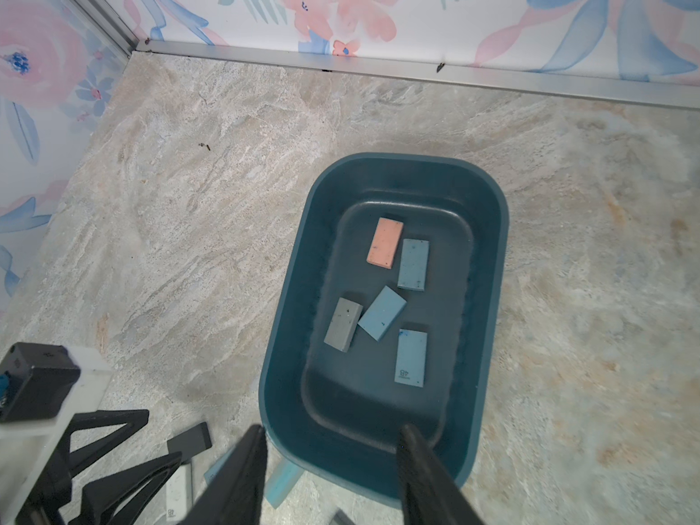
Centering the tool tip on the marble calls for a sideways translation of 22.5 centimetres to the right.
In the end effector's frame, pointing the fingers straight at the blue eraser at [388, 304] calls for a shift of 4.8 centimetres to the right and 6.7 centimetres down.
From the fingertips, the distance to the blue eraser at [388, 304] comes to 19.7 centimetres.
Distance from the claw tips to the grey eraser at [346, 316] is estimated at 19.6 centimetres.
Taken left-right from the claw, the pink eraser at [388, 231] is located 5.1 centimetres to the right.
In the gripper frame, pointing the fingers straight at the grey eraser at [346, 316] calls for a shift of 0.9 centimetres to the right and 7.9 centimetres down.
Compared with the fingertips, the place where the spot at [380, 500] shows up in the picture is lower.
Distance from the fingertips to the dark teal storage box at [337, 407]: 20.2 centimetres.
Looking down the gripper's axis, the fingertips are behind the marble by 9.1 centimetres.
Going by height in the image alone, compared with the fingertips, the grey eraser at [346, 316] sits higher.
